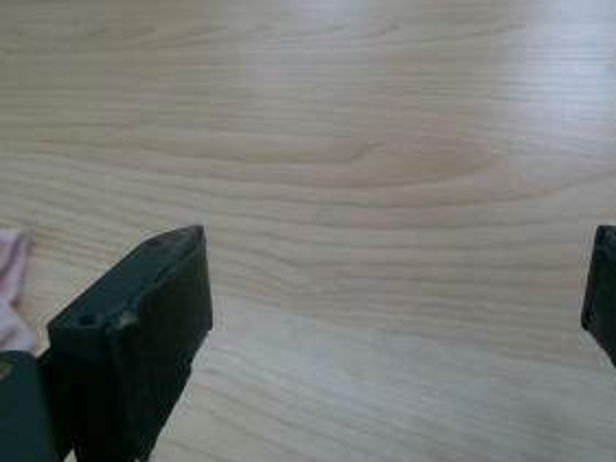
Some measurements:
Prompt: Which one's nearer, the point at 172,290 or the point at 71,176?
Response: point at 172,290

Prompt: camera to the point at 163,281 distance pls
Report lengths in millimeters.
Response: 80

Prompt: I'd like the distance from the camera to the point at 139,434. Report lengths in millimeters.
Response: 73

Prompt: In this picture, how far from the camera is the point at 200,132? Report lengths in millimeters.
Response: 242

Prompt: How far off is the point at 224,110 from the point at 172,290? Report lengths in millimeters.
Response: 182

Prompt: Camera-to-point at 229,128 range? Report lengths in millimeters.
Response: 239

